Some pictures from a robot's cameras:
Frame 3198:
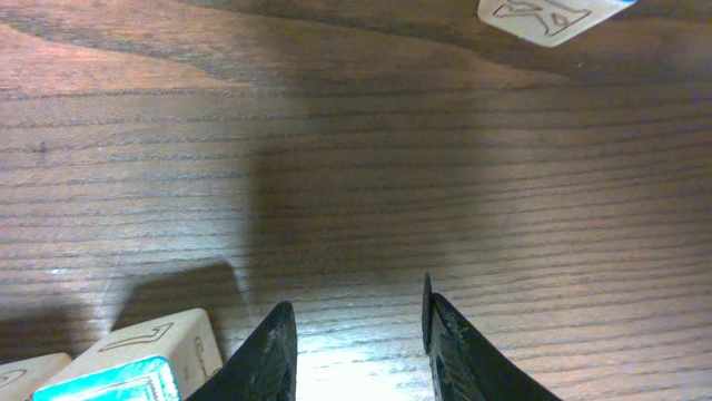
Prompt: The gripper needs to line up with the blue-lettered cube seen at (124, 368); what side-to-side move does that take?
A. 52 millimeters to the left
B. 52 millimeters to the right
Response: A

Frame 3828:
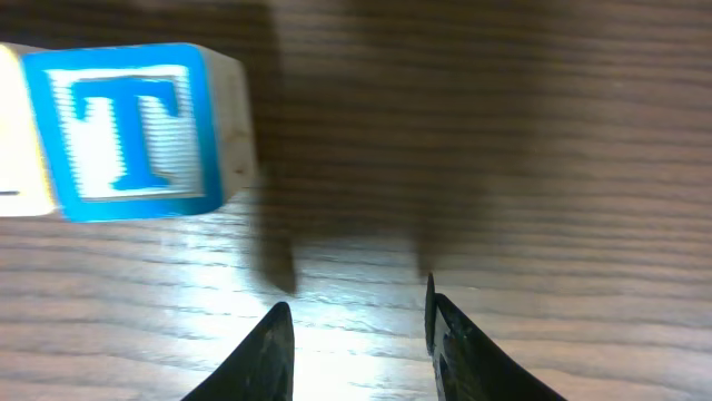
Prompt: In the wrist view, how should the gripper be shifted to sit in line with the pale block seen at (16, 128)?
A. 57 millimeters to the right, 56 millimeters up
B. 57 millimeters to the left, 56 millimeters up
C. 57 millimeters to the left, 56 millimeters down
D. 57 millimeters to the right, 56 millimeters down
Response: B

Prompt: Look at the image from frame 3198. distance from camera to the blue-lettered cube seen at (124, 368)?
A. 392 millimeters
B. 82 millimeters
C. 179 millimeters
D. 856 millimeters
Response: B

